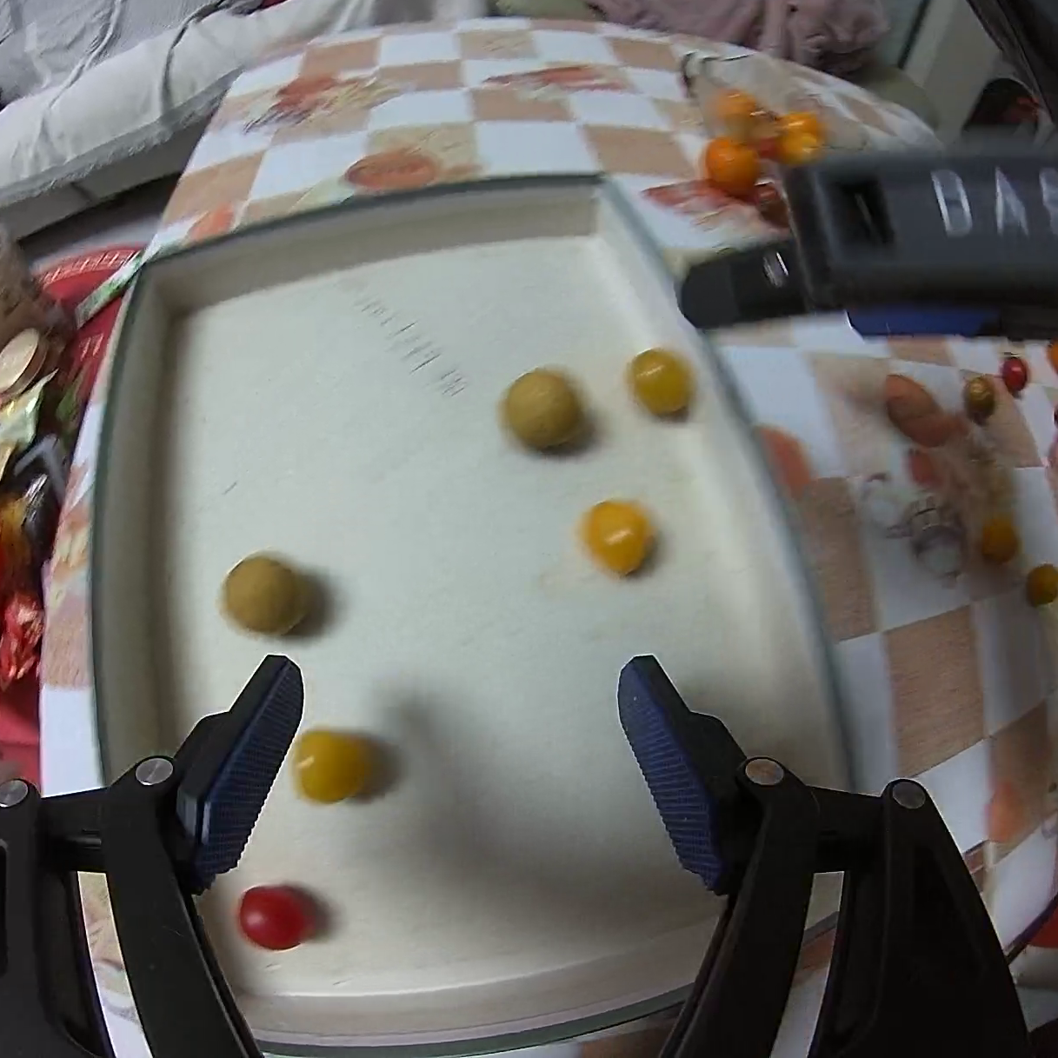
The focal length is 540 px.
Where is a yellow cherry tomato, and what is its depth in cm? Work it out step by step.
Pixel: (616, 529)
Opposite edges: (601, 502), (637, 569)
Size in pixels = √((637 - 601)² + (569 - 502)²) = 76 px
Real size ≈ 2.3 cm
Depth = focal length × real size / size in pixels = 540 × 2.3 / 76 = 16.3 cm
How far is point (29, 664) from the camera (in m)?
0.29
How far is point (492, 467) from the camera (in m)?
0.18
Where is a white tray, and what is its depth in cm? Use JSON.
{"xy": [312, 376], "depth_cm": 19.3}
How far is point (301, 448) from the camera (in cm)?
18.2
